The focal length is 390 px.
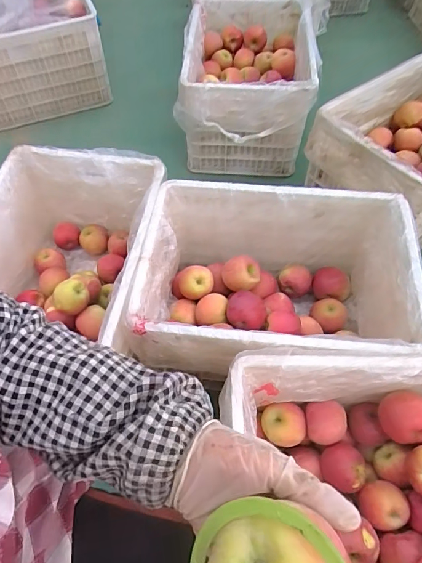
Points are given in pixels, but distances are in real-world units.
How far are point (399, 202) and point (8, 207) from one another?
80.6 cm

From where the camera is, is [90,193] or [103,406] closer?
[103,406]

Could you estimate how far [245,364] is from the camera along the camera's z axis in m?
0.588

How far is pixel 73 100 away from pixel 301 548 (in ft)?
5.076

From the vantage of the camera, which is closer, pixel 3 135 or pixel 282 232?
pixel 282 232

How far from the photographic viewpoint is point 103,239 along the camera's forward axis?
40.11 inches

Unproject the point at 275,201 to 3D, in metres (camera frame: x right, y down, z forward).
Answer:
(0.132, -0.162, 0.811)

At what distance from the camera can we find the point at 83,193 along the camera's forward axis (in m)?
0.921

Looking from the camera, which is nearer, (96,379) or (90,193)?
(96,379)

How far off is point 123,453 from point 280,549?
112mm

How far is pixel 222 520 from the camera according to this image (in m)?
0.217

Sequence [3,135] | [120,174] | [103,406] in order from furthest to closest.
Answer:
[3,135] > [120,174] > [103,406]

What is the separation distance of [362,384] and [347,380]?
0.023 metres

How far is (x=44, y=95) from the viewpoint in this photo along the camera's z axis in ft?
4.468

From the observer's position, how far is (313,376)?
1.891 feet

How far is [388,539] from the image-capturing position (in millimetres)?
600

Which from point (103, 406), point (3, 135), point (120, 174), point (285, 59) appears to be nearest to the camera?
point (103, 406)

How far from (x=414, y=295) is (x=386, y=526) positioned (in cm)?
36.8

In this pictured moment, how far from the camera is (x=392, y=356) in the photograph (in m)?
0.590

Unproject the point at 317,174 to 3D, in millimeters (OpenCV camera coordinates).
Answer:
(281, -280, 1052)

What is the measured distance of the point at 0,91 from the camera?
4.184 feet

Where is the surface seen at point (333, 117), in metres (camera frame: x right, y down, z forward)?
(0.281, -0.378, 0.928)

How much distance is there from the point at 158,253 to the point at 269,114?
56.1cm
